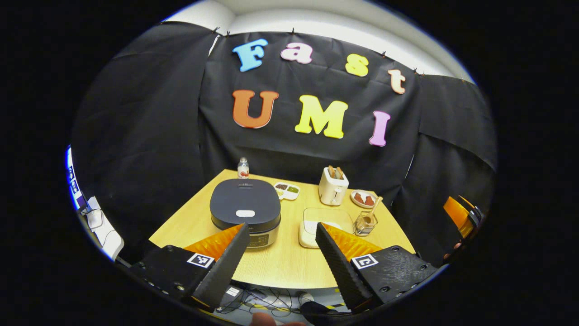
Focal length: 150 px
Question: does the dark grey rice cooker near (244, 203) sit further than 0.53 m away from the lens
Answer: no

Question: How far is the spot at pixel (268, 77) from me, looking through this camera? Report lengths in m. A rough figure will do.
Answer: 0.80

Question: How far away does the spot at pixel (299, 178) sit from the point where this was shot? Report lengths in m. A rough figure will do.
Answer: 1.02

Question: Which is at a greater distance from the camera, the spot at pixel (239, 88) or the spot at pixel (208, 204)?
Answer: spot at pixel (239, 88)

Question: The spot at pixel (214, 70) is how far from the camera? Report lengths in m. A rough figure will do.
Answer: 0.72

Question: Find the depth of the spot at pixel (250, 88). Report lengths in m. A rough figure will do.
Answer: 0.82

